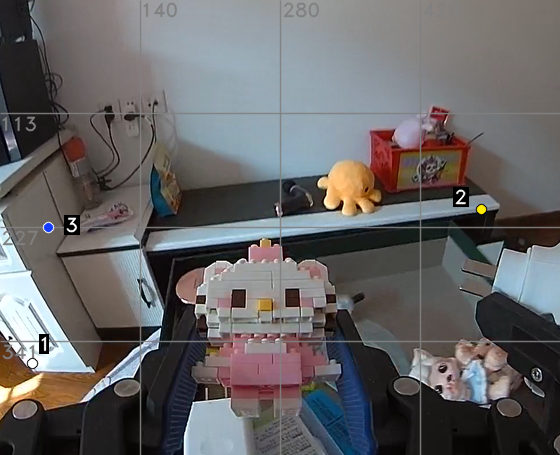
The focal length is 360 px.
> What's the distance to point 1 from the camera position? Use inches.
Roughly 39.3 inches
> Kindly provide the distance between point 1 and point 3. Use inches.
Roughly 21.4 inches
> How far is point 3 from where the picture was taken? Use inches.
Roughly 36.1 inches
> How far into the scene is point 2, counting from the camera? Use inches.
Roughly 41.6 inches
